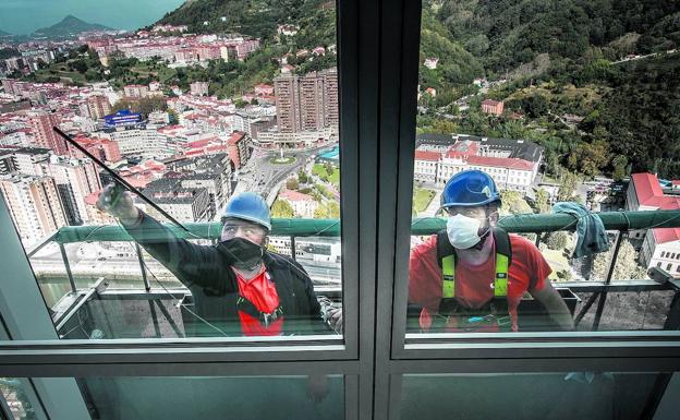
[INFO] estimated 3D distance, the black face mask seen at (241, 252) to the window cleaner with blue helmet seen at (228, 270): 0.11m
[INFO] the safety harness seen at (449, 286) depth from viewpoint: 2.23m
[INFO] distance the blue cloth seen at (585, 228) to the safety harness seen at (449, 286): 0.63m
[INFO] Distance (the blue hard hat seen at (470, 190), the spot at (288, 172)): 0.74m
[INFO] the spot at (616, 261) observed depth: 2.21m
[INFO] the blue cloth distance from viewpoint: 2.09m
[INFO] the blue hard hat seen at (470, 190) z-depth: 1.98m
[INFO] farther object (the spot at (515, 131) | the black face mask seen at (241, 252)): the black face mask seen at (241, 252)
